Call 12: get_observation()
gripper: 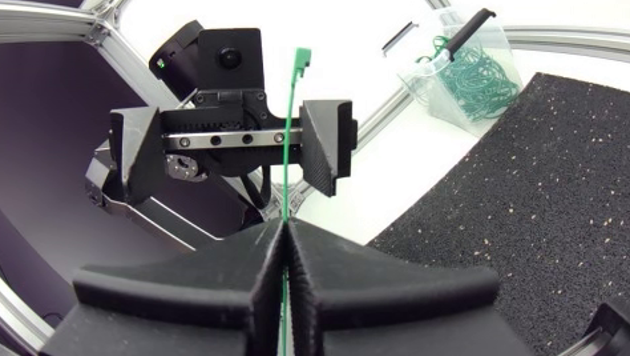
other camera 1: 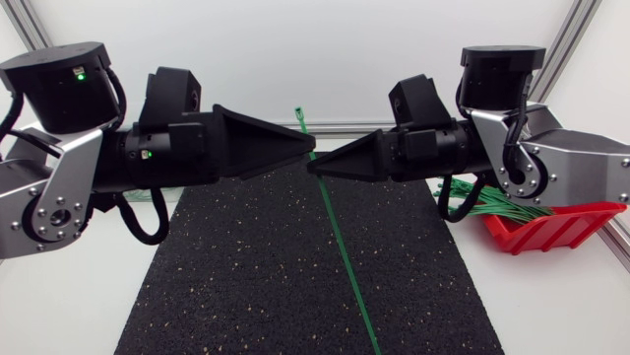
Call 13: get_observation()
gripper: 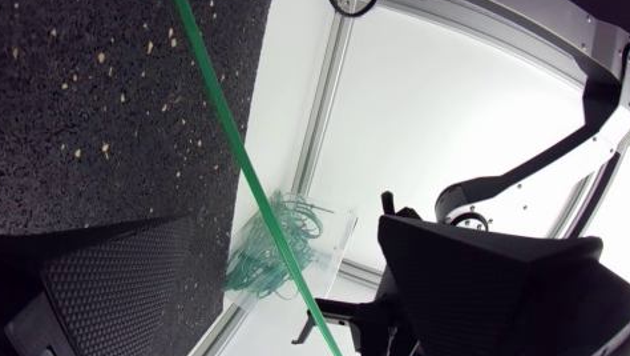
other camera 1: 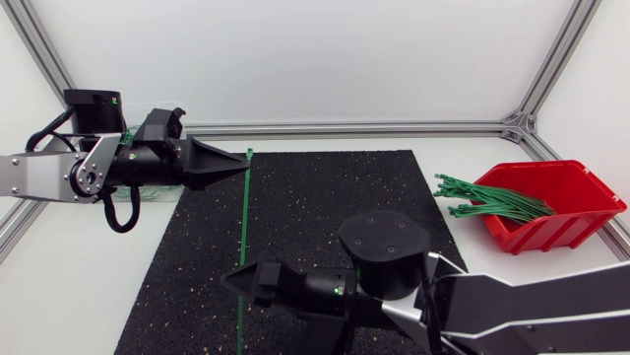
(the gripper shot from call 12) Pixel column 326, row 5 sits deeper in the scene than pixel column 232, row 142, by 506 millimeters.
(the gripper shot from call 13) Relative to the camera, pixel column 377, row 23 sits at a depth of 601 millimeters.
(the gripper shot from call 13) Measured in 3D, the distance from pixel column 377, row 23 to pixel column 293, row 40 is 284 millimeters.
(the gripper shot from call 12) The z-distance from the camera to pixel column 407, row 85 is 613 millimeters.
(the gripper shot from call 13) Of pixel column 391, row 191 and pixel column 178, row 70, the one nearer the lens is pixel column 178, row 70.
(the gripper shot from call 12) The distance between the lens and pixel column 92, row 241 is 1166 millimeters.
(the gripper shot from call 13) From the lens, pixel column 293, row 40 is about 421 millimeters away.
